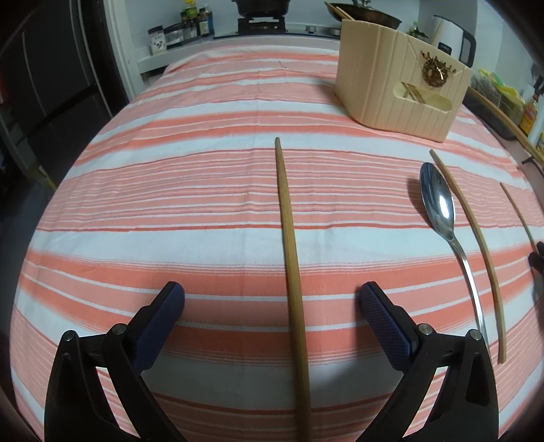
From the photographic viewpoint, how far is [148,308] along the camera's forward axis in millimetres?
77

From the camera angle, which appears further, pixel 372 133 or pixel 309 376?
pixel 372 133

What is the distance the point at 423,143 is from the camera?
192 mm

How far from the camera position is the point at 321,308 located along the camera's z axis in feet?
0.339

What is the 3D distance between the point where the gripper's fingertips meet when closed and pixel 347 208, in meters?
0.072

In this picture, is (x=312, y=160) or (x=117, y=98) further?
(x=117, y=98)

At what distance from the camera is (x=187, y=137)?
0.638ft

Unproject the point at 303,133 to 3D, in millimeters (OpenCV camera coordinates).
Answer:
(32, -89, 190)

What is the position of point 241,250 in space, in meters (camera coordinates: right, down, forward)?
(-0.017, 0.015, 0.124)

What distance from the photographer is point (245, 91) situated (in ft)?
0.845

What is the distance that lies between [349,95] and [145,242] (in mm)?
263

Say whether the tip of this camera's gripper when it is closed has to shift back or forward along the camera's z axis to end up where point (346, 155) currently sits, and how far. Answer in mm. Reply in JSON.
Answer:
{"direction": "forward", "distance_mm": 41}

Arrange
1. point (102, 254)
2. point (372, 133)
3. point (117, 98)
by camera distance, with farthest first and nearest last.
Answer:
point (117, 98) → point (372, 133) → point (102, 254)

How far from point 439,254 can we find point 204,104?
0.305 metres

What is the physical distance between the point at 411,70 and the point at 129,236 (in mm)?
299

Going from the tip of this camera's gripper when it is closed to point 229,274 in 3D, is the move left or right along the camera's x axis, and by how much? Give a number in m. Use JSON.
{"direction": "left", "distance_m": 0.023}

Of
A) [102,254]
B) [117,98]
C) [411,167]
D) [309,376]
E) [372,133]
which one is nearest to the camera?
[309,376]

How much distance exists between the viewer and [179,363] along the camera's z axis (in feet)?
0.281

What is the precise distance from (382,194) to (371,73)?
0.437ft

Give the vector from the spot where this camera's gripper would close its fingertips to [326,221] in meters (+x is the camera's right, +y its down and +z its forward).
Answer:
(0.037, -0.037, 0.004)

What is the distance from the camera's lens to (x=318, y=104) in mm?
230

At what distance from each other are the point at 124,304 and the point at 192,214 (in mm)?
78

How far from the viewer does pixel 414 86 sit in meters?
0.148

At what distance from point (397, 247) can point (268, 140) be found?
0.141 meters

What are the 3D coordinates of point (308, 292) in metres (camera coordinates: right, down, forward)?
(0.021, 0.036, 0.109)

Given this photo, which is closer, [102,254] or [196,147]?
[102,254]

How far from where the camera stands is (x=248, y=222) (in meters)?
0.135
